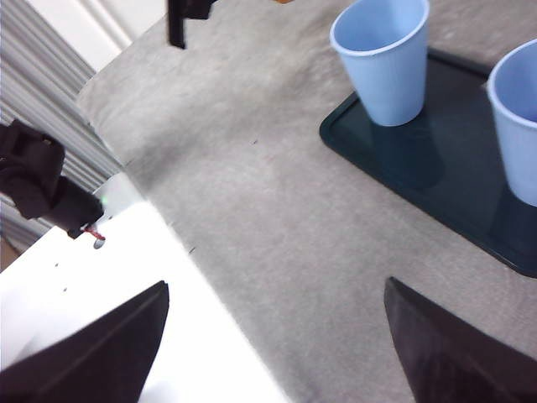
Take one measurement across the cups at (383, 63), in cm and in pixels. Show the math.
True size ≈ 7.4 cm
Opposite edges: (342, 63), (425, 63)
Size in pixels = 425 − 342 = 83 px
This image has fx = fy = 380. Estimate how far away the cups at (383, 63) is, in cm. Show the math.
Depth = focal length × true size / size in pixels = 380 × 7.4 / 83 = 33.9 cm
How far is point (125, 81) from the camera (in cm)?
71.1
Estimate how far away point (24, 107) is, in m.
1.265
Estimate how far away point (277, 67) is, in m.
0.538
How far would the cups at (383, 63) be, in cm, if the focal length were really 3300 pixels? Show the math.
Depth = focal length × true size / size in pixels = 3300 × 7.4 / 83 = 294.2 cm
